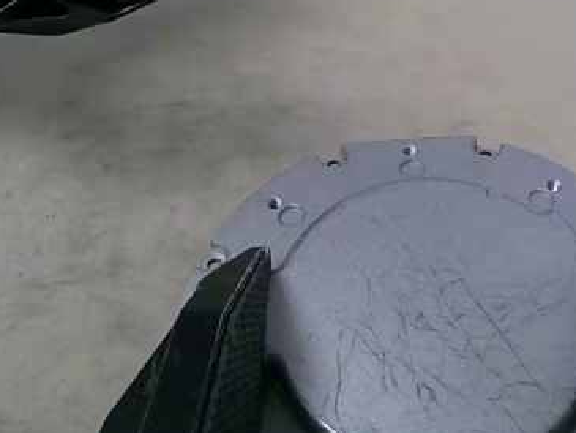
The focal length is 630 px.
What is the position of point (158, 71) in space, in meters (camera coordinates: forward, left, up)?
(0.193, 0.039, 0.044)

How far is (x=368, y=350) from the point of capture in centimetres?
9.6

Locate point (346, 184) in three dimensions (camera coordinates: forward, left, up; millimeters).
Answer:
(118, -11, 6)

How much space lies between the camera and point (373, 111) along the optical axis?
17.4 cm

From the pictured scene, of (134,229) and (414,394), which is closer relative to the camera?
(414,394)

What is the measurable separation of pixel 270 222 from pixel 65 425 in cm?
5.4

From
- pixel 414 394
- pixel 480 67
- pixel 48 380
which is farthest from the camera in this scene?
pixel 480 67

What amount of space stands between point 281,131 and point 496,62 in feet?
0.228

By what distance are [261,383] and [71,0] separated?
0.091m

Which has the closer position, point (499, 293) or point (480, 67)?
point (499, 293)

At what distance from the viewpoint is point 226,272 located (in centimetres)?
9.8

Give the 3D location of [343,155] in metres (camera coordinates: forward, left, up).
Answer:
(0.124, -0.011, 0.012)

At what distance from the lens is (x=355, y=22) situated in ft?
0.662

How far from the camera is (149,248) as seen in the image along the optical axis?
14.8 cm

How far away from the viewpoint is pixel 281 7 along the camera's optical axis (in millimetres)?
213

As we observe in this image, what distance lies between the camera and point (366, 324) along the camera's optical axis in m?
0.099

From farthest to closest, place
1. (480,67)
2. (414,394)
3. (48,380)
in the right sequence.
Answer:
1. (480,67)
2. (48,380)
3. (414,394)

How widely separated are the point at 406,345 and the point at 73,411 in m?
0.067

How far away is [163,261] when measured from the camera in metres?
0.146

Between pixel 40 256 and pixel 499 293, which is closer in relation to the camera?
pixel 499 293

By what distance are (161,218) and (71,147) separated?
3.9 centimetres

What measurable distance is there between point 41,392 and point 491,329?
0.285 ft

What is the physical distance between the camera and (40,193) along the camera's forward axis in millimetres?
164
